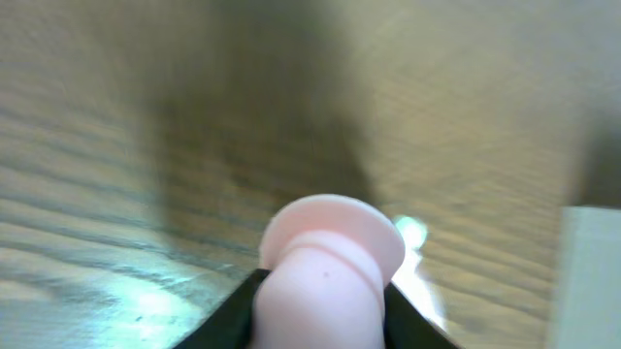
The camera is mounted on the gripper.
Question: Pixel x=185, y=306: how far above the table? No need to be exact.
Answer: 0 centimetres

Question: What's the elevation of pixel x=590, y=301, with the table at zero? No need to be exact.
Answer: 2 centimetres

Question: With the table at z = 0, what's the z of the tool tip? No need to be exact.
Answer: 7 centimetres

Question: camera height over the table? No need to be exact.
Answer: 16 centimetres

